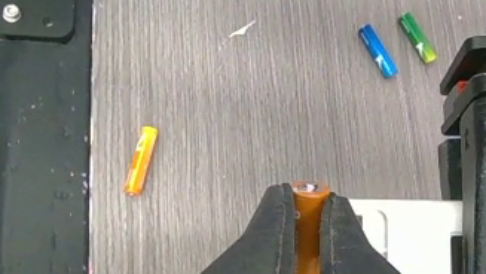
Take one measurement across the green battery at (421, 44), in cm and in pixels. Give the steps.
True size ≈ 4.3 cm
Edges: (403, 15), (432, 61)
Apparent size = sqrt((432 - 403)^2 + (61 - 15)^2) = 54 px
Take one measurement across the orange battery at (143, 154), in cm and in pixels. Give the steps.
True size ≈ 4.4 cm
Edges: (131, 195), (152, 127)
Apparent size = sqrt((152 - 131)^2 + (195 - 127)^2) = 71 px
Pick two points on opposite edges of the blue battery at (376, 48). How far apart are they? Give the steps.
True size ≈ 4.4 cm
Edges: (362, 26), (393, 76)
Apparent size = sqrt((393 - 362)^2 + (76 - 26)^2) = 59 px
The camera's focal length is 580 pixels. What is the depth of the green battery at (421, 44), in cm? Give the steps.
Depth = focal length * true size / apparent size = 580 * 4.3 / 54 = 46.2 cm
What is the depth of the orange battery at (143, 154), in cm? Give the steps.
Depth = focal length * true size / apparent size = 580 * 4.4 / 71 = 35.9 cm
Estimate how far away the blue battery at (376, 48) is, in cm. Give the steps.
Depth = focal length * true size / apparent size = 580 * 4.4 / 59 = 43.3 cm
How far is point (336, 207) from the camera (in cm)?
12.7
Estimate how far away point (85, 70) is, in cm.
36.7
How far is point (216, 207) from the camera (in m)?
0.375
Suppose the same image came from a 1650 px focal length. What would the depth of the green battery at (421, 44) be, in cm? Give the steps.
Depth = focal length * true size / apparent size = 1650 * 4.3 / 54 = 131.4 cm
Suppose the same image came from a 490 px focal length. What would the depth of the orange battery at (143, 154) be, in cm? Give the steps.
Depth = focal length * true size / apparent size = 490 * 4.4 / 71 = 30.4 cm
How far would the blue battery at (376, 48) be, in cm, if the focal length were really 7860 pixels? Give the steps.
Depth = focal length * true size / apparent size = 7860 * 4.4 / 59 = 586.2 cm
